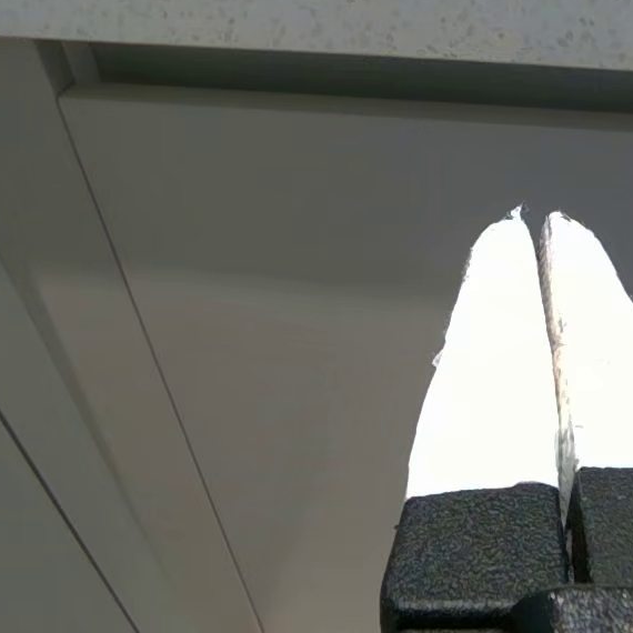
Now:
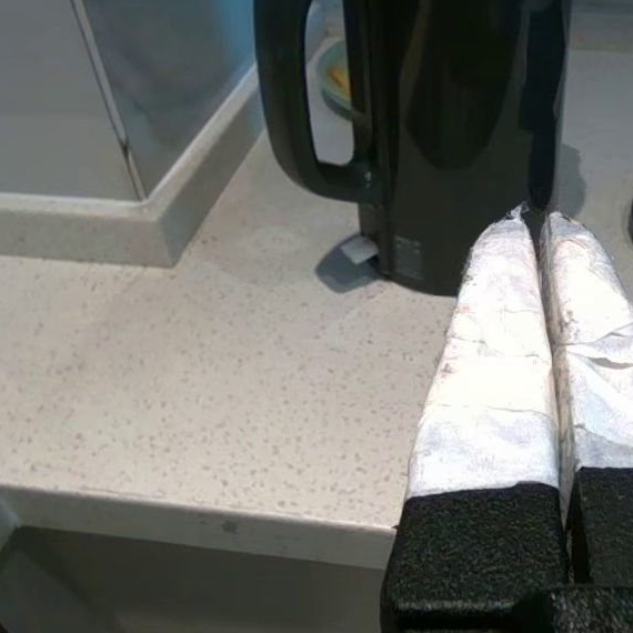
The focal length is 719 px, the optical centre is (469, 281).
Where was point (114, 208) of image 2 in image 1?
out of view
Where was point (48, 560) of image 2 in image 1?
out of view
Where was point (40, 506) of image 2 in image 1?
out of view
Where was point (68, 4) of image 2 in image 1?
out of view
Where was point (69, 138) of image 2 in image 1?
out of view
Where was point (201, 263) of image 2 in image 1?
out of view
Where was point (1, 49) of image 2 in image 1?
out of view
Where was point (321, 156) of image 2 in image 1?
out of view
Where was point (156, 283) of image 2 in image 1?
out of view
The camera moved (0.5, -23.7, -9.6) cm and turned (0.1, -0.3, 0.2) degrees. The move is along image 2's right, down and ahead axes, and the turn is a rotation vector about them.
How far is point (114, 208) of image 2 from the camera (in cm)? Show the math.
In image 1: out of view, so can't triangulate
Depth ≈ 48.1 cm
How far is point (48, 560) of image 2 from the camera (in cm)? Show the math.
In image 1: out of view, so can't triangulate
Depth ≈ 44.4 cm
